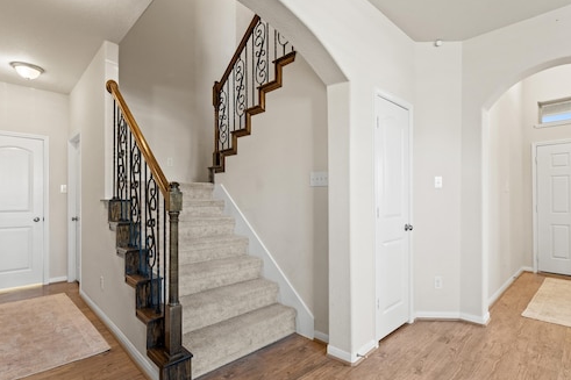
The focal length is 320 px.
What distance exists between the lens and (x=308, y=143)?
9.39 feet

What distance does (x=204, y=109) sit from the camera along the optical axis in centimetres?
543

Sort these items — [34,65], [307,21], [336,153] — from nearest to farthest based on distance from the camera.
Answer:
[307,21] < [336,153] < [34,65]

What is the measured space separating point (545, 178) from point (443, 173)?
3062 millimetres

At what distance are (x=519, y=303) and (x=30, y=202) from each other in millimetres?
6380

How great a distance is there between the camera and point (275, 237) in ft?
10.3

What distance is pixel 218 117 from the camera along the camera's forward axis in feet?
13.5

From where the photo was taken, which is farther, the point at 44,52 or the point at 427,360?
the point at 44,52

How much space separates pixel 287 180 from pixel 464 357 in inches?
79.2

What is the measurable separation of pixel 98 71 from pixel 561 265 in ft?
22.0

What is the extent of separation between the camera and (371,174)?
2572mm

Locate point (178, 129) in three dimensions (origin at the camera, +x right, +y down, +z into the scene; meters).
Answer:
(-1.69, -0.95, 5.25)

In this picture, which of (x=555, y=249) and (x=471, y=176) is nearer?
(x=471, y=176)

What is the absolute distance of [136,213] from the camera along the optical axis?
2.86m

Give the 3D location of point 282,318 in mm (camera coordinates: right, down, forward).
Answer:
(-25, 1118, 2769)

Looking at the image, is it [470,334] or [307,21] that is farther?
[470,334]

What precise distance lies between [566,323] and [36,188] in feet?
21.4

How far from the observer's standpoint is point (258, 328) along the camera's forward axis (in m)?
2.58

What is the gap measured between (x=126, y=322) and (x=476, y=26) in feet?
12.9

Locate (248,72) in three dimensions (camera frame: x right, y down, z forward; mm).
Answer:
(-428, -1373, 3870)

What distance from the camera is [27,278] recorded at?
4.54 metres

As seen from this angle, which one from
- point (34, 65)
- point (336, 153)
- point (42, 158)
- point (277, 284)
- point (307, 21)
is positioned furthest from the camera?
point (42, 158)

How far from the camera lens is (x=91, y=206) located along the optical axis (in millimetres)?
3588
